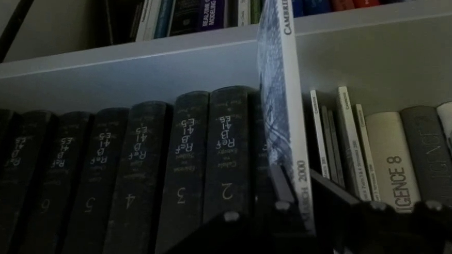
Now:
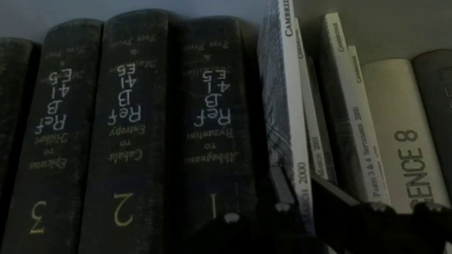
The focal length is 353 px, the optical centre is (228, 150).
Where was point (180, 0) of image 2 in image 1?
[254, 81]
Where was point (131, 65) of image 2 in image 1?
[228, 117]
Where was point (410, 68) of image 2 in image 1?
[398, 117]
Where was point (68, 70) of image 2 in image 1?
[192, 119]
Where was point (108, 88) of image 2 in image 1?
[214, 129]
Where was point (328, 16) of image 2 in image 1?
[340, 88]
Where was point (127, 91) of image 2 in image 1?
[226, 131]
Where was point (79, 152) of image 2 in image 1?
[201, 163]
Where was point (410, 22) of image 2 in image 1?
[392, 90]
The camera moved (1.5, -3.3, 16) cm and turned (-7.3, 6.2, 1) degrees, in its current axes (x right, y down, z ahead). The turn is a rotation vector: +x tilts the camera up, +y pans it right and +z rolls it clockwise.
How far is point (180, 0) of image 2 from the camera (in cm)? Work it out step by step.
In image 1: (254, 81)
Lens distortion: small
Corrected for the turn = (254, 81) rotated by (7.3, -6.2, -1) degrees = (214, 33)
Disparity in x = 214 - 180 = 34 px
Pixels from centre = 214 - 228 = -14 px
Depth = (focal length · move right - pixels from centre · move ahead) / disparity = (353 · 1.5 - (-14) · 16) / 34 = (529.5 - (-224)) / 34 = 753.5 / 34 = 22.2 cm
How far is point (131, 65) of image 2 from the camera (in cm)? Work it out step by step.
In image 1: (228, 117)
Lens distortion: small
Corrected for the turn = (228, 117) rotated by (7.3, -6.2, -1) degrees = (188, 71)
Disparity in x = 188 - 131 = 57 px
Pixels from centre = 188 - 228 = -40 px
Depth = (focal length · move right - pixels from centre · move ahead) / disparity = (353 · 1.5 - (-40) · 16) / 57 = (529.5 - (-640)) / 57 = 1169.5 / 57 = 20.5 cm
